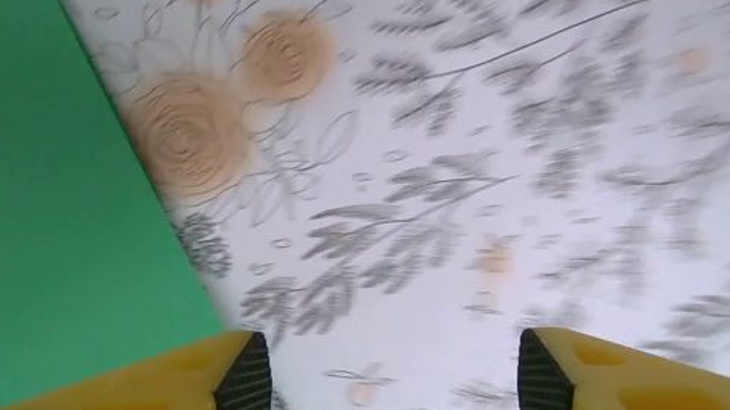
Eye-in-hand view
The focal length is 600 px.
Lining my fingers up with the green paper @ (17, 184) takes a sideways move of 119 millimeters to the left.
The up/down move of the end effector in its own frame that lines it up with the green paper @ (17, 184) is 24 millimeters down.
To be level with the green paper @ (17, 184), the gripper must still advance 94 millimeters.
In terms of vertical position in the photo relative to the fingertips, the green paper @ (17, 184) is further up.
